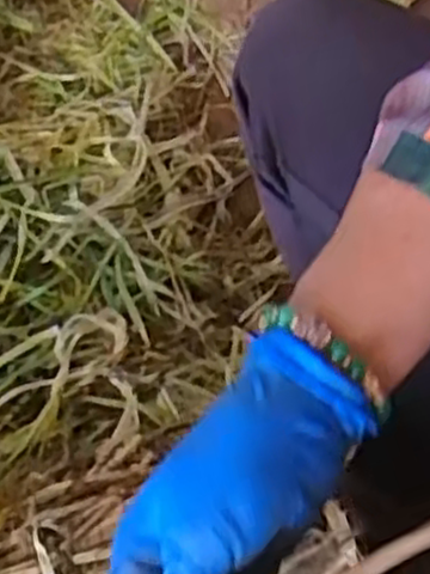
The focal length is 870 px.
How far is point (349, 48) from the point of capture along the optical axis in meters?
0.50

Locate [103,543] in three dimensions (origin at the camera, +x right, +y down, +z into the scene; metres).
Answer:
(-0.061, 0.138, 0.480)

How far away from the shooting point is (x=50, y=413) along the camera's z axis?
0.68m

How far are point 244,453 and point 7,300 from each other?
0.50 metres

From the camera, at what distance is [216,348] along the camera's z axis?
747 millimetres

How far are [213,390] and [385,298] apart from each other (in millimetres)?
371

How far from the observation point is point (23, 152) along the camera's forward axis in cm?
92.0

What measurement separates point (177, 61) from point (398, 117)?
0.67 meters

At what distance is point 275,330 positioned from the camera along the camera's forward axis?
0.35 meters

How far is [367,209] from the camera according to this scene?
0.37 m

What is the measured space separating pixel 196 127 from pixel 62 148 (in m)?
0.15

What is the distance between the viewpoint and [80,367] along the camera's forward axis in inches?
28.00

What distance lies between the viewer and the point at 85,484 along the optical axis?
0.53m

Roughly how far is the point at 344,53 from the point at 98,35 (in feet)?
1.94

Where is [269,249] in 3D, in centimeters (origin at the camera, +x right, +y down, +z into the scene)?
(5.5, -3.9, 87.9)

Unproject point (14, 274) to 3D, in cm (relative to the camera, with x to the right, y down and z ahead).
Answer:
(-18.3, -1.2, 78.9)

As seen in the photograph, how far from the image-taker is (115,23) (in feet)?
3.40
